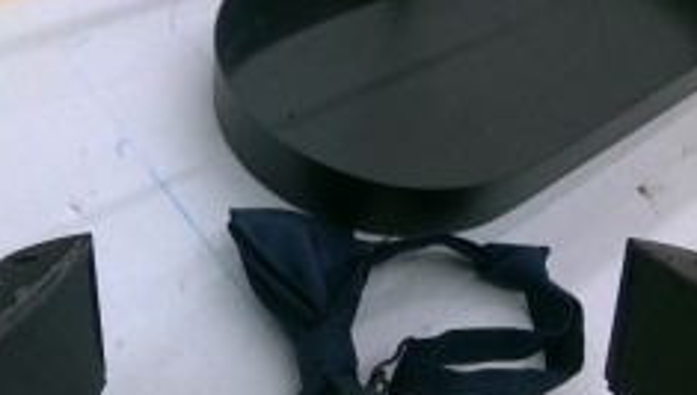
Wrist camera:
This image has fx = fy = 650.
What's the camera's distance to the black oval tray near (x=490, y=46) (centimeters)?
Its depth is about 33.4 centimeters.

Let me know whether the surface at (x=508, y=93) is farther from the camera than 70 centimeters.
no

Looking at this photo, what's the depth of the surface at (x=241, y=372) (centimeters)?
Close to 20.4 centimeters.

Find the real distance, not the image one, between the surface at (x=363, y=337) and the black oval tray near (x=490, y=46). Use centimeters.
Straight line: 18.0 centimeters.

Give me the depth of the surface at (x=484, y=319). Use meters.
I'd estimate 0.232 meters.

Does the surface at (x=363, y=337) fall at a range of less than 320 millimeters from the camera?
yes

